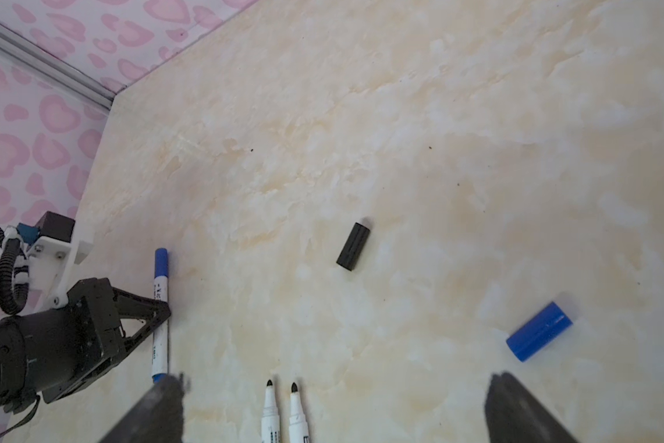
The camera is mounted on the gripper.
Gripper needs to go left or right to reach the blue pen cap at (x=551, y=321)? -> The answer is right.
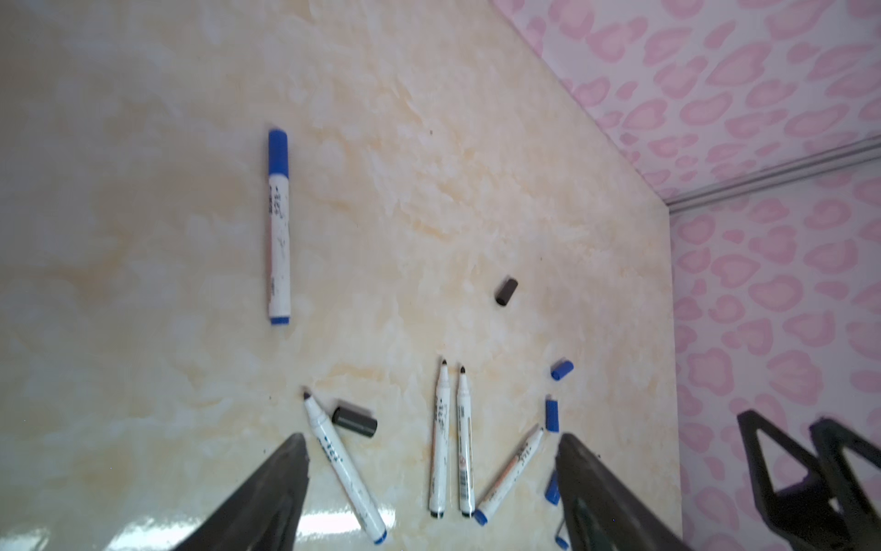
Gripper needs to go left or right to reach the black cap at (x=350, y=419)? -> The answer is left.
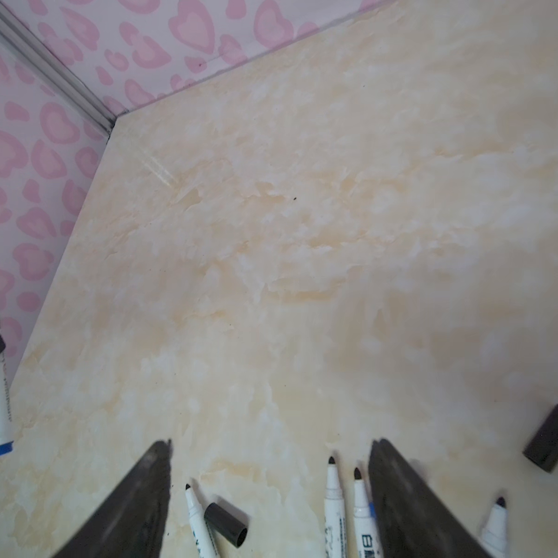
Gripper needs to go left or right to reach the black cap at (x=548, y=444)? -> The answer is right.
